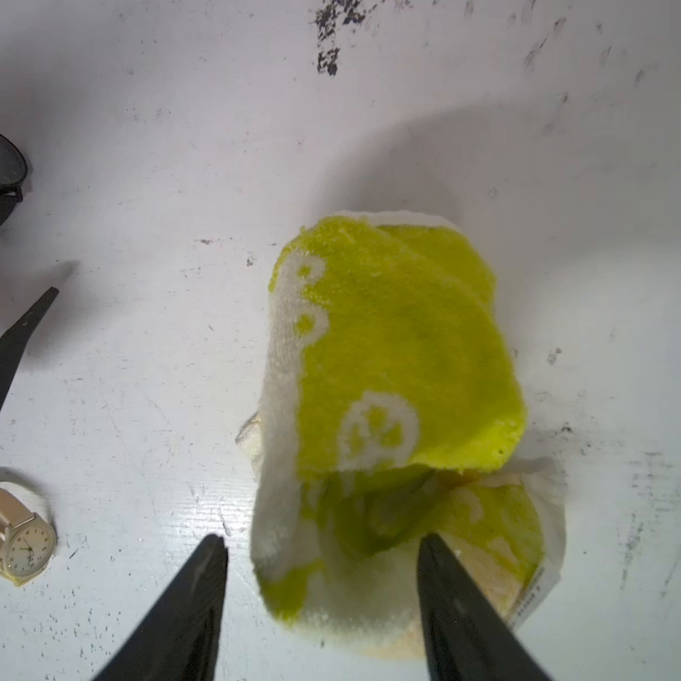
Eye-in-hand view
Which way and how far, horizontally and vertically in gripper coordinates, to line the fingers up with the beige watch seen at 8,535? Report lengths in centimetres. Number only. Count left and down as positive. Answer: (+20.1, +12.7)
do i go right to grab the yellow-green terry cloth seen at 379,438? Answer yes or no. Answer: yes
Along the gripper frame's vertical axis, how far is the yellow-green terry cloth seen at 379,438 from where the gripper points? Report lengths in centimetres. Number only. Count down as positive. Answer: -2.2
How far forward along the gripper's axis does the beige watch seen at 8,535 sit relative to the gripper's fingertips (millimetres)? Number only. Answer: 101
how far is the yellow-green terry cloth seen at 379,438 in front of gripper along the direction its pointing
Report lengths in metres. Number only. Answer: 0.015
